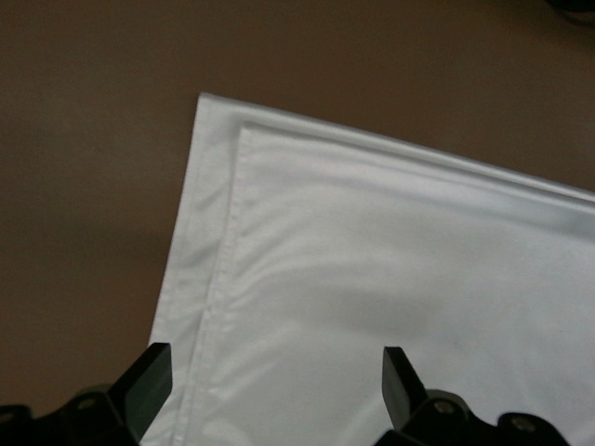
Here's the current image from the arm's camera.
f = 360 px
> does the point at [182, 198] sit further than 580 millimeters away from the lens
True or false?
False
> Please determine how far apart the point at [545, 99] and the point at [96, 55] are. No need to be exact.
402 millimeters
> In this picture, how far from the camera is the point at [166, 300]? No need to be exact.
329 millimeters
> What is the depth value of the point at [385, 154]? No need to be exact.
321 millimeters
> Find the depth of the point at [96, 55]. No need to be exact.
304 millimeters
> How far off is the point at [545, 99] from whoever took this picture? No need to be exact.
329 millimeters
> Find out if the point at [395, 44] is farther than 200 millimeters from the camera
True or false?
True
